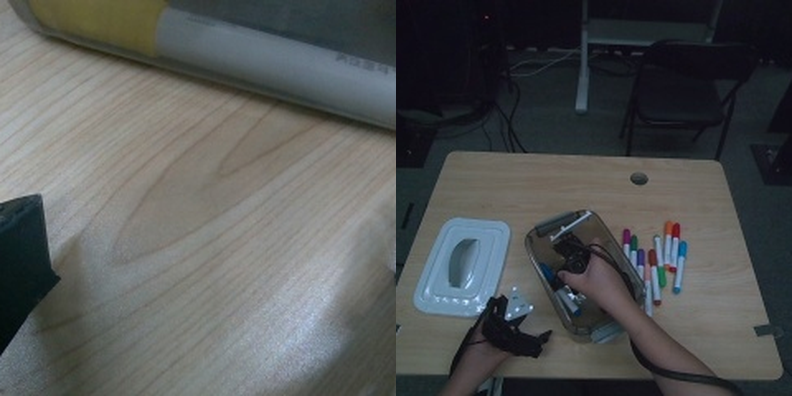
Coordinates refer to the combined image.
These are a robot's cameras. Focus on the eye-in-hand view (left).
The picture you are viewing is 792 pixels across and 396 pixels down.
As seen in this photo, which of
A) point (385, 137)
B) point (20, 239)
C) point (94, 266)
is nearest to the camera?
point (20, 239)

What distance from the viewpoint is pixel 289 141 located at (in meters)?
0.12

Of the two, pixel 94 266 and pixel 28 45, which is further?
pixel 28 45

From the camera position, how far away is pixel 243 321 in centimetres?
9.5

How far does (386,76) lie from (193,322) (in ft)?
0.29

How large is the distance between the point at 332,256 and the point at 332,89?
49 mm

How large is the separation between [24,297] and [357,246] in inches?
3.47

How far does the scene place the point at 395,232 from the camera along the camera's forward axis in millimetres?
107

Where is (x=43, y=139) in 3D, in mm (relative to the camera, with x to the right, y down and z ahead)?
(-50, -19, 115)

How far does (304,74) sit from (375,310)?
0.229 ft

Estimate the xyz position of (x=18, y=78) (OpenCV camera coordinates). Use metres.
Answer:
(-0.064, -0.043, 0.125)

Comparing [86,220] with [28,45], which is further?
[28,45]

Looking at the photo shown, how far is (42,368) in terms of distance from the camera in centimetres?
8.8

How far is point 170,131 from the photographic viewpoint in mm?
118

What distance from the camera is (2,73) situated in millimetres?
126

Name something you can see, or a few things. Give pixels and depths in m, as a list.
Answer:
- yellow marker (301,70): 0.107 m

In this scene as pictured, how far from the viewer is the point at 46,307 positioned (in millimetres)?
94

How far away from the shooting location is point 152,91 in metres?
0.12
